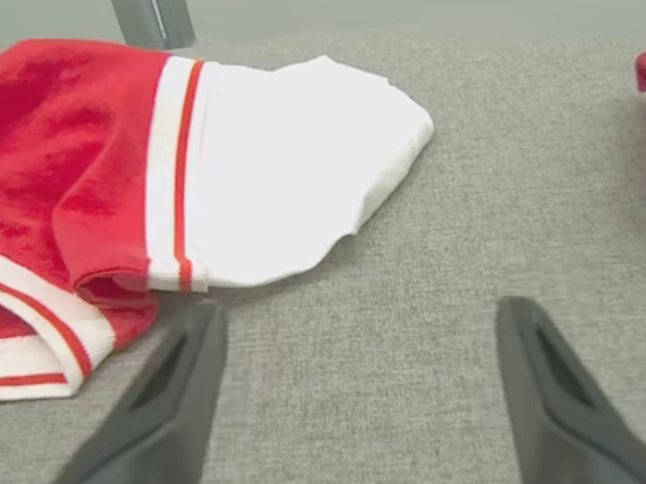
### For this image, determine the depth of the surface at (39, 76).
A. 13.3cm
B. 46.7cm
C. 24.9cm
C.

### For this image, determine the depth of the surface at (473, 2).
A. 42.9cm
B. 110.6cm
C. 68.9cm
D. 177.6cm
C.

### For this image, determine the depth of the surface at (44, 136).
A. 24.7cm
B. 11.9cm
A.

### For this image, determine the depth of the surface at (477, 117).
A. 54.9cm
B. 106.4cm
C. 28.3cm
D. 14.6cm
C.

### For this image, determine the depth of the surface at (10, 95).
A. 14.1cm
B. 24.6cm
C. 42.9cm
B.

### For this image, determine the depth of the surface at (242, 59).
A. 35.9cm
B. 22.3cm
A.

